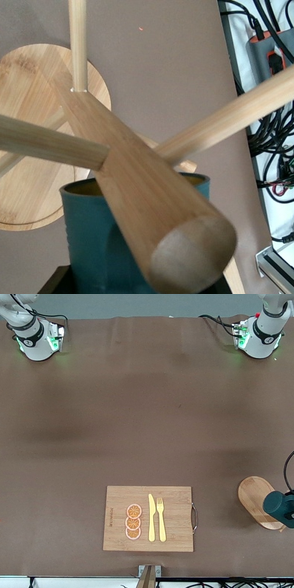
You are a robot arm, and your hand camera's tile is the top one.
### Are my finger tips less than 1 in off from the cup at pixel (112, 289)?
Nope.

